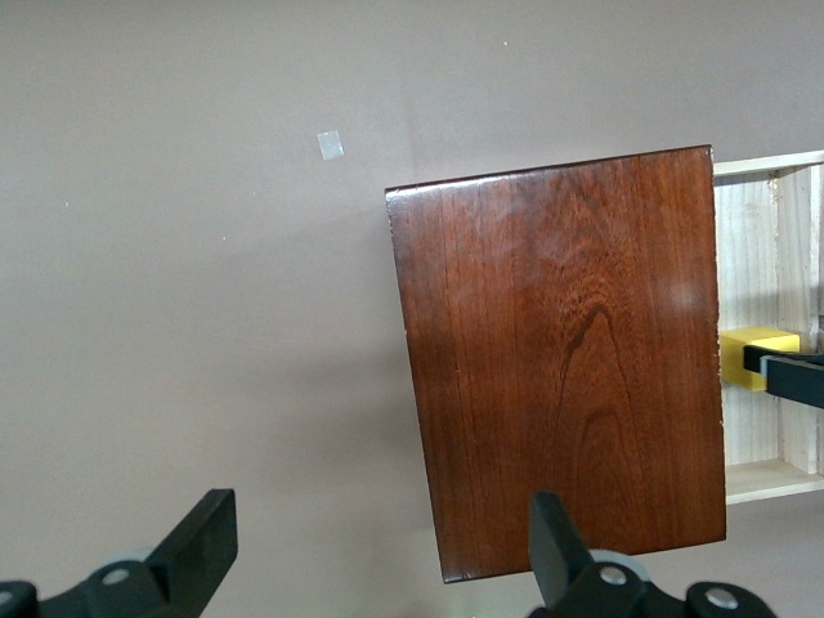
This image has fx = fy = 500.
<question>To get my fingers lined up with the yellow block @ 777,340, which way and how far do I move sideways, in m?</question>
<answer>right: 0.340m</answer>
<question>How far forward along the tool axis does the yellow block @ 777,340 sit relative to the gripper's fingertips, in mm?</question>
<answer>292mm</answer>
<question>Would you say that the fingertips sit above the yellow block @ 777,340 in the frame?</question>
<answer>no</answer>
